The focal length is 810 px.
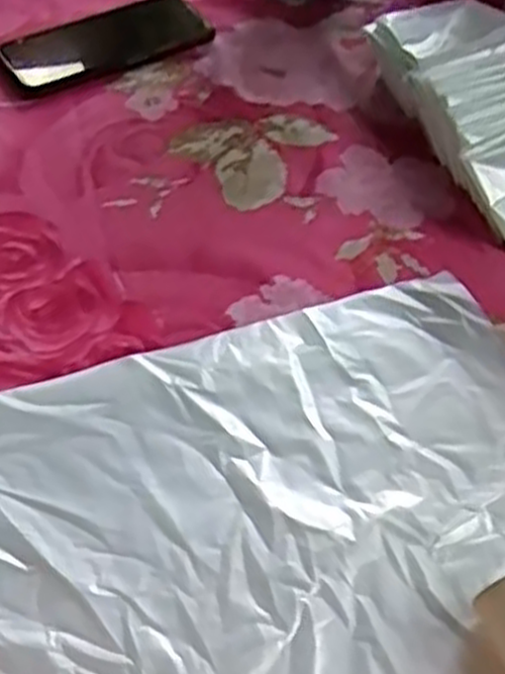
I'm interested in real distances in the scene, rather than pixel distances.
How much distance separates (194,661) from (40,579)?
0.08m

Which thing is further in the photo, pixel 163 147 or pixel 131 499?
pixel 163 147

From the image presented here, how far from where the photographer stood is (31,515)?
37.6 centimetres

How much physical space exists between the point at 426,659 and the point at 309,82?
41.9cm

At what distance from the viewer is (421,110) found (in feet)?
1.82

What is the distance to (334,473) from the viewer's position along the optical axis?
0.40 metres

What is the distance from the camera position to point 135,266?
19.37 inches

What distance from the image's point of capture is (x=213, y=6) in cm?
66.6

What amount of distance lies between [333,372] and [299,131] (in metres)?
0.21

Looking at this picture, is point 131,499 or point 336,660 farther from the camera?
point 131,499

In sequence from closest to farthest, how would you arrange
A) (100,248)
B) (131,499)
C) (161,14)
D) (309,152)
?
(131,499) < (100,248) < (309,152) < (161,14)

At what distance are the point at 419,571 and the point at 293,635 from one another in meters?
0.07

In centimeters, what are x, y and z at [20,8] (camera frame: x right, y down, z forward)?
(-18.7, -26.2, 66.1)

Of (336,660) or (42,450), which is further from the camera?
(42,450)

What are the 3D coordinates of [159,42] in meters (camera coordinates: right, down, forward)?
(-0.073, -0.223, 0.634)

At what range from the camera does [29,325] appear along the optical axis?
1.504ft

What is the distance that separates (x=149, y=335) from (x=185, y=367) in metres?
0.03

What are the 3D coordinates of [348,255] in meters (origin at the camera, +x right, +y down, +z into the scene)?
(0.058, -0.048, 0.500)

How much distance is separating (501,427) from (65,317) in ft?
0.80

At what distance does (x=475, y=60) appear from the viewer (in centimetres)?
55.8

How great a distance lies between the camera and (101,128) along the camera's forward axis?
0.57 meters

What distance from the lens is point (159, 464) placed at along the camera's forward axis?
0.40m

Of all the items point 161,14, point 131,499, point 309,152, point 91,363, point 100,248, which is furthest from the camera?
point 161,14
